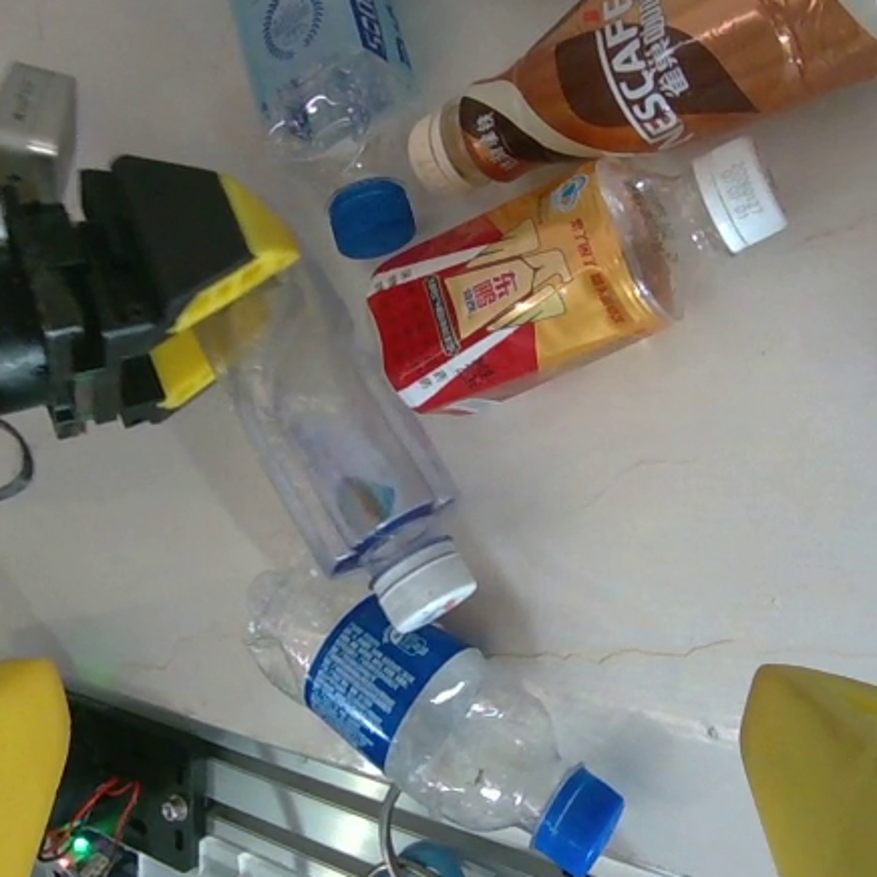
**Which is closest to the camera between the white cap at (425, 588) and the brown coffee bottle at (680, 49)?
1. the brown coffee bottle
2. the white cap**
1

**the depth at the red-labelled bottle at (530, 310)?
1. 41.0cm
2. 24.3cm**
2

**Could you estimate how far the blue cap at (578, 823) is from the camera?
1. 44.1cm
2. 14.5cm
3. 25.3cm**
3

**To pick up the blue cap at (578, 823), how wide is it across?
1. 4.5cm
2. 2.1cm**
2

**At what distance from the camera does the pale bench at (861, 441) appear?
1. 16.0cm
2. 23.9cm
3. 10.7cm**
2

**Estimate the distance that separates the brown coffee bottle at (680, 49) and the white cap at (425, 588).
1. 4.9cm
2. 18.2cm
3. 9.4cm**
2

